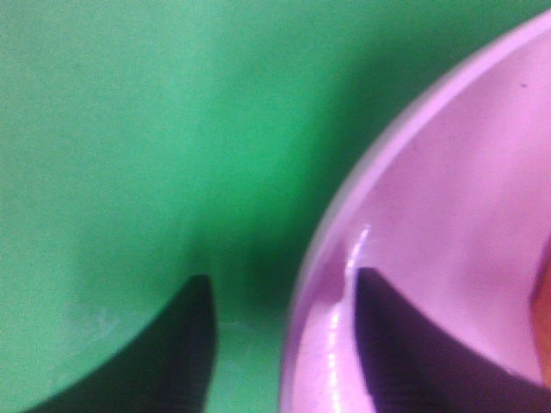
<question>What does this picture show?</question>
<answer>It shows a close view of dark gripper fingers on either side of the rim of a pink plate-like object on a green surface, with a bit of something reddish-orange at the right.</answer>
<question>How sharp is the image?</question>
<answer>It is blurry and low in detail, with soft edges throughout.</answer>
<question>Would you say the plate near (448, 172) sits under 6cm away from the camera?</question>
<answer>no</answer>
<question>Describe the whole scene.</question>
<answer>A pink, round-edged object that looks like a plate or shallow dish rests on a green surface, running off the right side of the view. Part of a reddish-orange item shows on it at the right edge. Two dark, blurry gripper fingers reach up from the bottom, one over the green surface and the other over the pink object.</answer>
